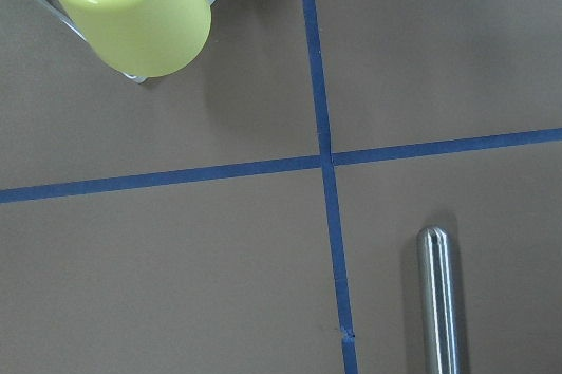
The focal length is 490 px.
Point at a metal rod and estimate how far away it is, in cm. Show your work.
Position in the image: (433, 239)
Opposite edges: (425, 339), (456, 336)
Apparent size = sqrt((456 - 425)^2 + (339 - 336)^2) = 31 px
True size ≈ 2.3 cm
Depth = focal length * true size / apparent size = 490 * 2.3 / 31 = 36.4 cm
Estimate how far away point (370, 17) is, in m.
0.38
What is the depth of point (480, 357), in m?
0.38
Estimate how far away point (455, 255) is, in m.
0.38
